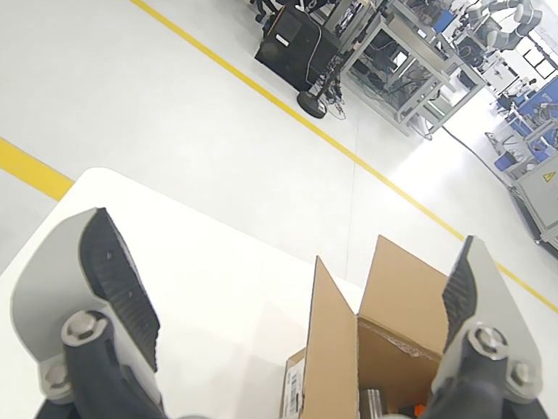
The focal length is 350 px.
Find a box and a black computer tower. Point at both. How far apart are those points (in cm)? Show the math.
Box: pixel (388, 347), depth ≈ 45.9 cm
Black computer tower: pixel (297, 48), depth ≈ 254.5 cm
Gap in the image plane ≈ 144.0 cm
Depth gap = 254.5 − 45.9 = 208.6 cm
Total distance = √(gap in the image plane² + depth gap²) = √(144.0² + 208.6²) = 253.5 cm
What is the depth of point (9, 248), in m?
0.961
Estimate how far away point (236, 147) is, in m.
1.865
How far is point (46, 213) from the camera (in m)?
1.082
